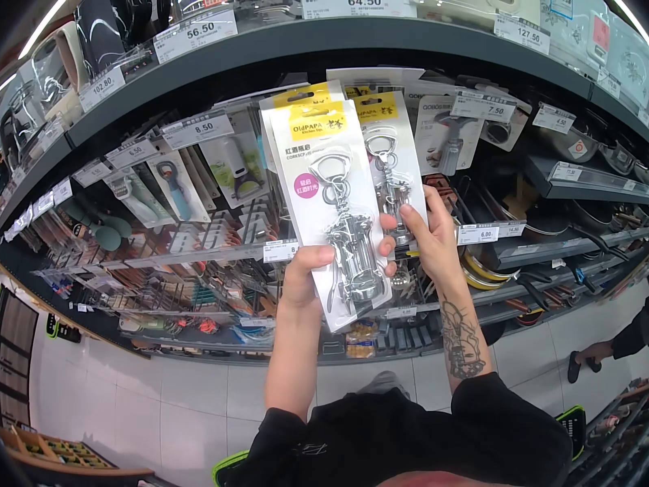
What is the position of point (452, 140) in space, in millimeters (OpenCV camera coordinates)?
(215, -175, 359)

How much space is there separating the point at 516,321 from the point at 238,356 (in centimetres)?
175.5

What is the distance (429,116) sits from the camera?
323 mm

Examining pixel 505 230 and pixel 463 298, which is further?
pixel 505 230

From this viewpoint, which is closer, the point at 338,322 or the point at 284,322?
the point at 338,322

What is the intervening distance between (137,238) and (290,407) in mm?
656

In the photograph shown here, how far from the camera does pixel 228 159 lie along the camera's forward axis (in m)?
0.398

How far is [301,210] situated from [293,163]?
0.147ft

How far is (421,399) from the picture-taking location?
1235 mm

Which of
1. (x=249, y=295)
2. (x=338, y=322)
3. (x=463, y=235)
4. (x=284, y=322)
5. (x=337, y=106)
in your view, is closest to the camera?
(x=337, y=106)

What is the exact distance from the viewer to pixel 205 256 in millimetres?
496

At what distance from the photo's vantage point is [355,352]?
1.324 metres

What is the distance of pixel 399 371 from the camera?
4.341ft

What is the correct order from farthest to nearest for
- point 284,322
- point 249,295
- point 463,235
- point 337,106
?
point 249,295 → point 463,235 → point 284,322 → point 337,106

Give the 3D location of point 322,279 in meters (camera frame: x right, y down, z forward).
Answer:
(-0.003, 0.036, 0.251)

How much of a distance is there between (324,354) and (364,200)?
1.242 metres

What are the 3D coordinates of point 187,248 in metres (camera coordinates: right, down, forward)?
(-0.353, 0.011, 0.575)

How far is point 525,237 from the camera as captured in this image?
0.529m

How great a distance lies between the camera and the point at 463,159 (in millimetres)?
417

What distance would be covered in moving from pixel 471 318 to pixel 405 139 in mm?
279

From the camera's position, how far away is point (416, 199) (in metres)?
0.316

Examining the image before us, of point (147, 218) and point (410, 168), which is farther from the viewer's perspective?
point (147, 218)

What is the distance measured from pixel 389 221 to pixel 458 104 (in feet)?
0.600
